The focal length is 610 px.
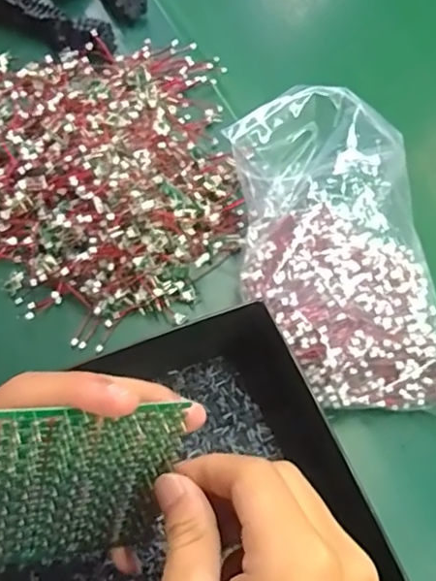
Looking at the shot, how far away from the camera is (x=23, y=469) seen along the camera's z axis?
21.9cm

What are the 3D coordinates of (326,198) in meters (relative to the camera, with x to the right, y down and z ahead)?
(0.070, -0.059, 0.408)

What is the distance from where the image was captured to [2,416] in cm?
20.3

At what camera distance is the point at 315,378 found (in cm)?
40.1

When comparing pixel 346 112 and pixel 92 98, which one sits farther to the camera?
pixel 92 98

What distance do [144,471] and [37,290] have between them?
0.785ft

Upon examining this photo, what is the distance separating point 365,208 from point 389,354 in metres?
0.097

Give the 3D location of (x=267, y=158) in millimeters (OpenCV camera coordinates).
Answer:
(35, -93, 445)

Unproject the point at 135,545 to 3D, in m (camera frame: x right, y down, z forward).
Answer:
(-0.037, 0.114, 0.265)

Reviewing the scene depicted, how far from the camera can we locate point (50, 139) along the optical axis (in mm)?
461

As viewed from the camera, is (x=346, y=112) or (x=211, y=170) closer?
(x=346, y=112)

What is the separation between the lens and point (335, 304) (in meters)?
0.397

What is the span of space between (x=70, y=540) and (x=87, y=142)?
0.309 m

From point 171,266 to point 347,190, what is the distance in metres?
0.135

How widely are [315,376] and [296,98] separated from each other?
0.193 meters

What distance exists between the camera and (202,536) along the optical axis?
0.214 meters

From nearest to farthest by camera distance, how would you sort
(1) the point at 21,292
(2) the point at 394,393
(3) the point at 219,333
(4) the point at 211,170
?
(3) the point at 219,333, (2) the point at 394,393, (1) the point at 21,292, (4) the point at 211,170

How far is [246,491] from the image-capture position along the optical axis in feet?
0.674

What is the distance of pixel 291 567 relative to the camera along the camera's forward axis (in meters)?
0.180

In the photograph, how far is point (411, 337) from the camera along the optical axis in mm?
400

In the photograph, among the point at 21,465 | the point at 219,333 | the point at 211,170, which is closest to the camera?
the point at 21,465

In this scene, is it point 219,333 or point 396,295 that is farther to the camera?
point 396,295

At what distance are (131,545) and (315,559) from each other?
11.2 cm
